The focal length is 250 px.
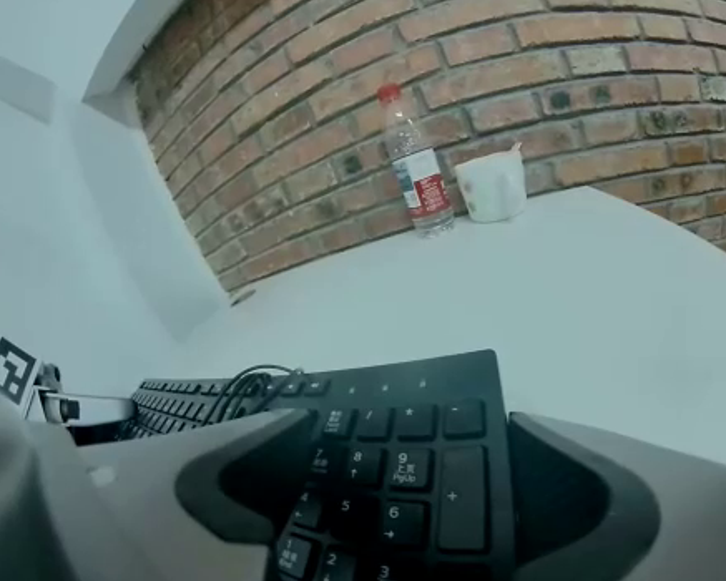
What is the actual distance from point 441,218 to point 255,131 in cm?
40.5

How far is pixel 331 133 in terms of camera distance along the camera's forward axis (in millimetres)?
411

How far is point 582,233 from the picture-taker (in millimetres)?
198

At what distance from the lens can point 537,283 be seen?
172mm

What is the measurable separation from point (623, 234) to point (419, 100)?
34.8 centimetres

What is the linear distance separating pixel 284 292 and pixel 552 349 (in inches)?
15.98

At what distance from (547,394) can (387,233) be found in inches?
16.14

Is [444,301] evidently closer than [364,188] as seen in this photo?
Yes

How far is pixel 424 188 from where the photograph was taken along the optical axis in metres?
0.327

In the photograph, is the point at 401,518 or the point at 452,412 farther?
the point at 452,412

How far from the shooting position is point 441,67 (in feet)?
0.994

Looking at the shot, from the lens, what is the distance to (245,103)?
42.5cm

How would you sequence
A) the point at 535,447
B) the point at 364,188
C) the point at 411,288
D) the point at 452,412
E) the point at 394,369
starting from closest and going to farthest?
the point at 535,447 < the point at 452,412 < the point at 394,369 < the point at 411,288 < the point at 364,188

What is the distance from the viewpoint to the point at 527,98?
28.0 cm

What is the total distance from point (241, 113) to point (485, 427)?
2.021 ft

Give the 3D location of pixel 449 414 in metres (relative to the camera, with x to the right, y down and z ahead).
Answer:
(0.034, 0.052, 0.093)

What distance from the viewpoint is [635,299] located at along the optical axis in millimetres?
107

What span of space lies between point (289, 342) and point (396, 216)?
0.971ft

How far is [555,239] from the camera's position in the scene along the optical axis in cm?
21.1

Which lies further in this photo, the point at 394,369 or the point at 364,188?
the point at 364,188

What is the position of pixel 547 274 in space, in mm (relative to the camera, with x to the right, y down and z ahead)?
(151, -14, 174)

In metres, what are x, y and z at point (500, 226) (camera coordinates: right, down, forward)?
(0.181, -0.088, 0.299)

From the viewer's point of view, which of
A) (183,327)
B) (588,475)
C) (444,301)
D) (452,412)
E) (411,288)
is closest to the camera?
(588,475)
